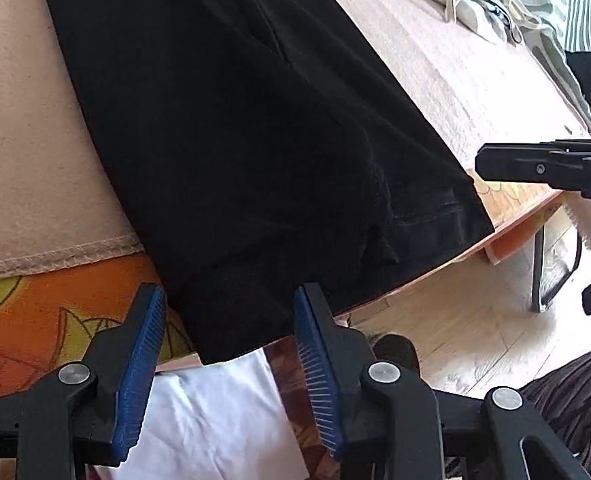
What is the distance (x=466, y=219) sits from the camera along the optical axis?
22.3 centimetres

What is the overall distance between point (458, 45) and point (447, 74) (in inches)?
3.94

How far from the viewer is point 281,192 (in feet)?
0.532

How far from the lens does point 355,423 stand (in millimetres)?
73

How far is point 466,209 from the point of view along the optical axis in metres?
0.226

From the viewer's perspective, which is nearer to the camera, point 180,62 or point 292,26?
point 180,62

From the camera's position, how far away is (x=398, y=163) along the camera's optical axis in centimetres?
21.2

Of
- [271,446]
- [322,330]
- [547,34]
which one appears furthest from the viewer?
[547,34]

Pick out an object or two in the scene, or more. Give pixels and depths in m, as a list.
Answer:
- black garment [226,60]: 0.184 m

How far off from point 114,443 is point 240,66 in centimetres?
17.2

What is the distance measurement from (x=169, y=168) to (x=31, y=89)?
0.069 metres

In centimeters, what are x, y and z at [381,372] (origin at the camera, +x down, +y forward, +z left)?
(2.7, 8.2, -1.8)

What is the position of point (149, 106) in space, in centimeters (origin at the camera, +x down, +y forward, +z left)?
(-5.2, 15.1, 5.7)

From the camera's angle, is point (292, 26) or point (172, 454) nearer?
point (292, 26)

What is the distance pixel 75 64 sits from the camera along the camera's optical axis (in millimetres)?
142

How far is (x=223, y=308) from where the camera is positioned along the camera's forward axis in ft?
0.437

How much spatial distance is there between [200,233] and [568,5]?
1.280 metres

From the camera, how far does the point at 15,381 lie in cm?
9.8
